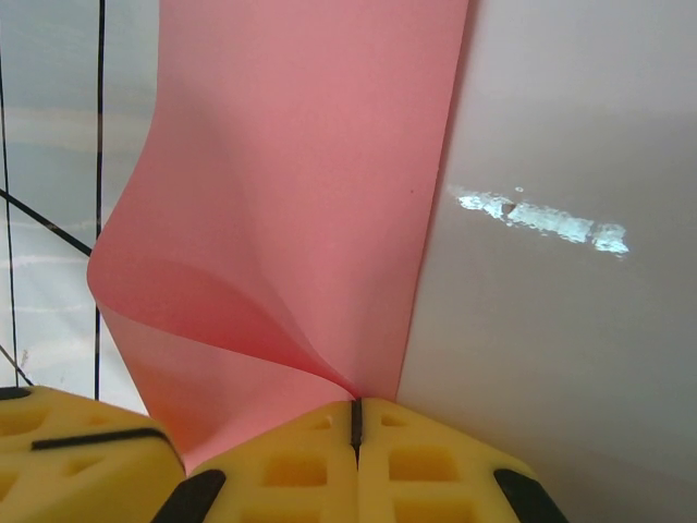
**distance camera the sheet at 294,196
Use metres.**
Close to 0.098 metres.

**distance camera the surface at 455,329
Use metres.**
Close to 0.080 metres.

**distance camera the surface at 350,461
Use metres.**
Close to 0.066 metres.

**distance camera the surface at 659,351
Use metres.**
Close to 0.061 metres.

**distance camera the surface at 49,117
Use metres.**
Close to 0.176 metres.

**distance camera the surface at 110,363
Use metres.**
Close to 0.172 metres.

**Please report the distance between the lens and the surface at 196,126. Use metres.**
0.117 metres, roughly.

